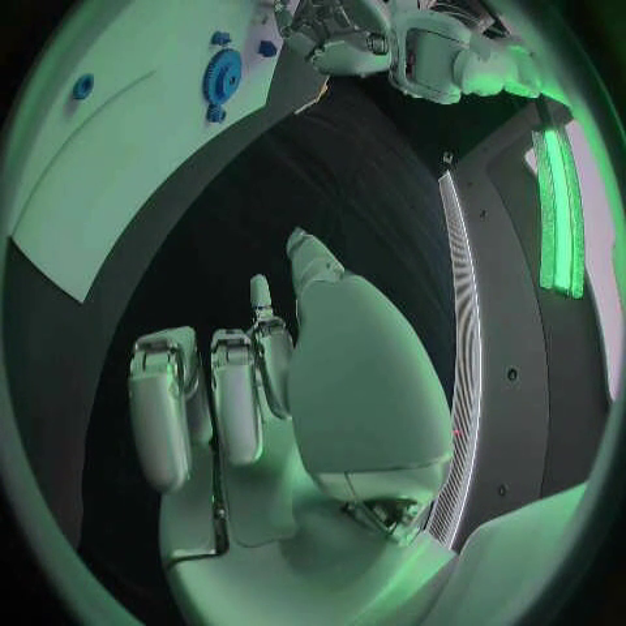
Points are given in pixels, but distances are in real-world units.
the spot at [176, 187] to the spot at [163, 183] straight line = 33 millimetres
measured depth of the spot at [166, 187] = 161 millimetres
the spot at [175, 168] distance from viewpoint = 158 millimetres
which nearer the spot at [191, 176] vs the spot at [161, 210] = the spot at [161, 210]
